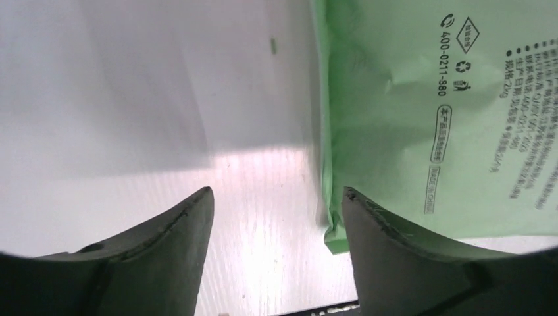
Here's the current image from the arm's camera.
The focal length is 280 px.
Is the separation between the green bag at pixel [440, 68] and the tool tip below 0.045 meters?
No.
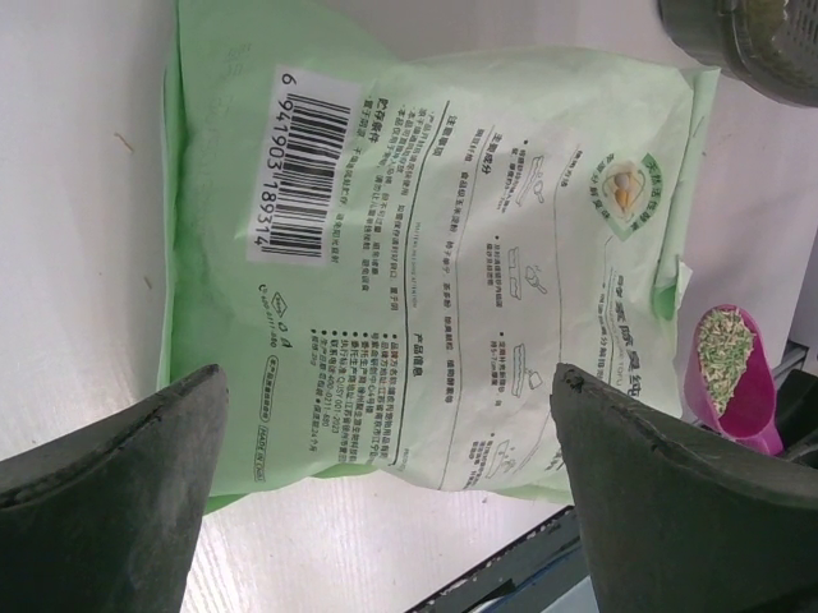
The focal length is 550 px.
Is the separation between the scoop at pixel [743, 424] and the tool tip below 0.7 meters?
Yes.
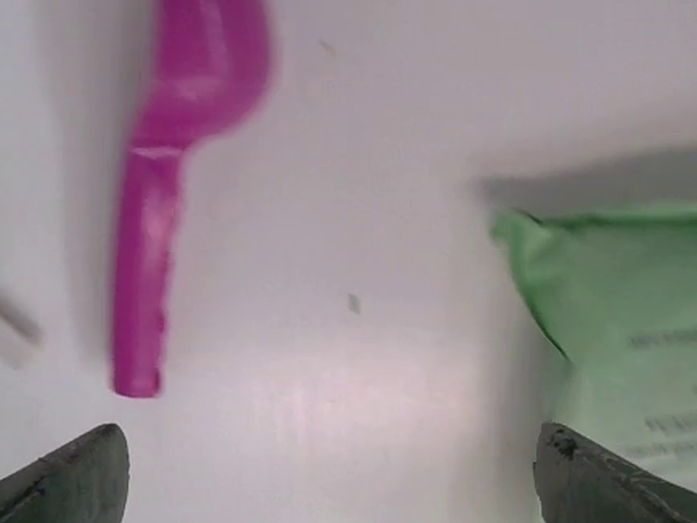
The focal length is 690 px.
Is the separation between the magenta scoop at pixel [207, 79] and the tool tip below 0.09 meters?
No.
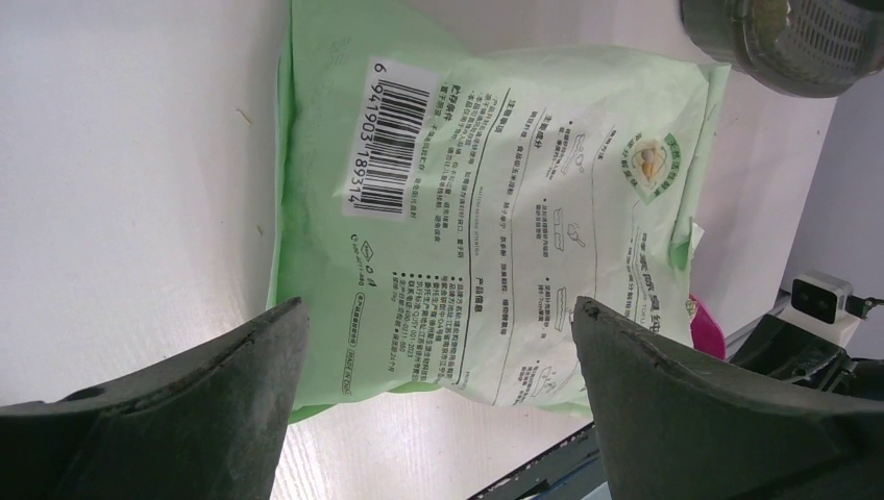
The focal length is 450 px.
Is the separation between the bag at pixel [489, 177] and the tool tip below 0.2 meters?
Yes.
